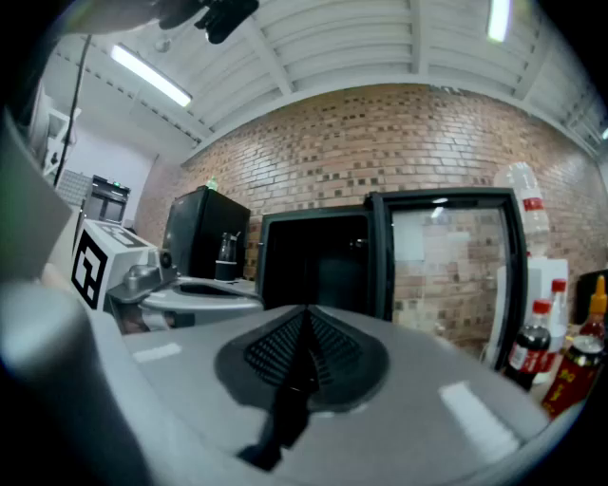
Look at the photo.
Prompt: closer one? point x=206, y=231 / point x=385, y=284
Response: point x=385, y=284

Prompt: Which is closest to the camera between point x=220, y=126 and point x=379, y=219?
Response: point x=379, y=219

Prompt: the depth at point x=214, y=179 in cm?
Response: roughly 89.6 centimetres

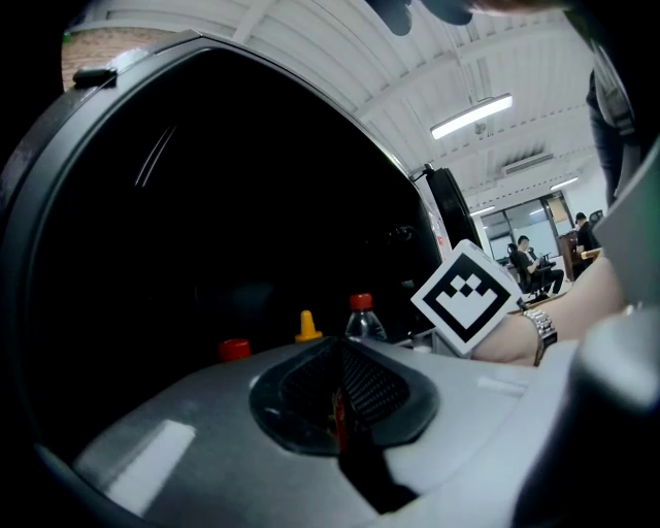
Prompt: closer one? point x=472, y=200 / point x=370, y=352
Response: point x=370, y=352

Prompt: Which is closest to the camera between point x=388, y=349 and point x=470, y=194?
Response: point x=388, y=349

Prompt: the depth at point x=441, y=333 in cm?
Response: roughly 10.4 centimetres

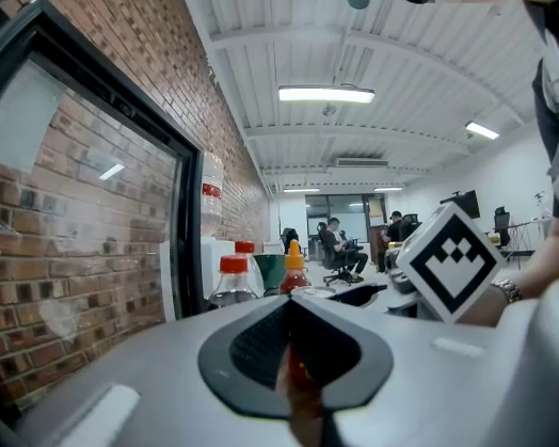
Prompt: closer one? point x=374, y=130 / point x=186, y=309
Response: point x=186, y=309

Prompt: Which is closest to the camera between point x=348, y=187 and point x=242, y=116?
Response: point x=242, y=116

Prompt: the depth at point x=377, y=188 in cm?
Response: roughly 421.9 centimetres

